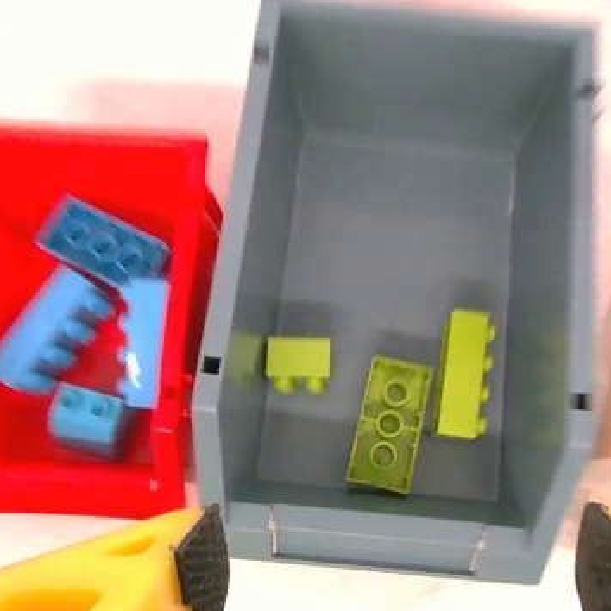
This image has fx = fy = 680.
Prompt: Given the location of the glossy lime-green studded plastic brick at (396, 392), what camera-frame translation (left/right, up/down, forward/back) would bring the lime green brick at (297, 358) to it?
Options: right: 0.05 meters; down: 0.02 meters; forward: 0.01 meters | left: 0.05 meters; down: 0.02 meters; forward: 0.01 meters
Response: right: 0.05 meters; down: 0.02 meters; forward: 0.01 meters

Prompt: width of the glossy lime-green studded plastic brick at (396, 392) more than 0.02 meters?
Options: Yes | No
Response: Yes

